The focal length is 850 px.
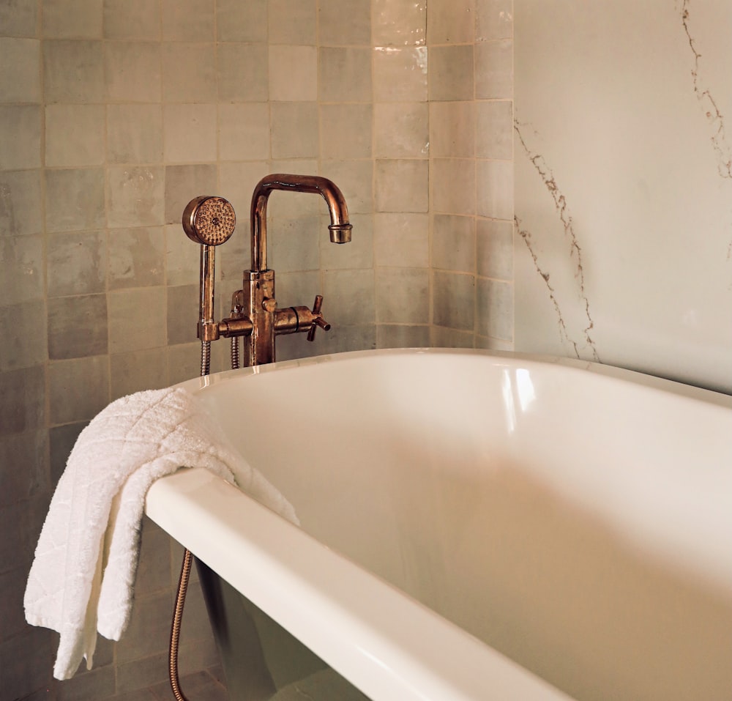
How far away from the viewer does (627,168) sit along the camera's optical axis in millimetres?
1522

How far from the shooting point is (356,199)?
1.90m

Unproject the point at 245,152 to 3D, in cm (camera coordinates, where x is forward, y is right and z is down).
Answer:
(177, -25, -41)

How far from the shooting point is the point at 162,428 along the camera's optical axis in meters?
1.07

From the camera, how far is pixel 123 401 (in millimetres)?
1169

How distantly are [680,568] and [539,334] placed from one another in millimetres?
627

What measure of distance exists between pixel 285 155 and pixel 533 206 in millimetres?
533

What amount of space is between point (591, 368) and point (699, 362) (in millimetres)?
187

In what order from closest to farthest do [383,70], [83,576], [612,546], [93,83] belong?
1. [83,576]
2. [612,546]
3. [93,83]
4. [383,70]

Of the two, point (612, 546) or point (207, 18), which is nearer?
point (612, 546)

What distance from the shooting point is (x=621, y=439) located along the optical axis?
4.39 ft

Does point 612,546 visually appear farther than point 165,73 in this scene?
No

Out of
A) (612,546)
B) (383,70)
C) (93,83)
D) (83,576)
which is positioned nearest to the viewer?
(83,576)

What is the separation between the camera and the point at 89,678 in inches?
67.1

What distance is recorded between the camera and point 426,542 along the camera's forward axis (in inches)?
58.1

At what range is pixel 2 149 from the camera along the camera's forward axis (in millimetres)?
1495

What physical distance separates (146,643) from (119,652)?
0.06 metres

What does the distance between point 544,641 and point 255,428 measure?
0.56 m

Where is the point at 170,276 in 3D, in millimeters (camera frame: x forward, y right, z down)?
(1728, -395, -150)

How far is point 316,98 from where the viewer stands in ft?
6.00

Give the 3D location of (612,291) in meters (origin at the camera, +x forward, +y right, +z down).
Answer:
(1.58, 0.46, -0.11)

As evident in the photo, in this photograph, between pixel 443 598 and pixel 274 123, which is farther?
pixel 274 123

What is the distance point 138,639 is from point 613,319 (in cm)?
114
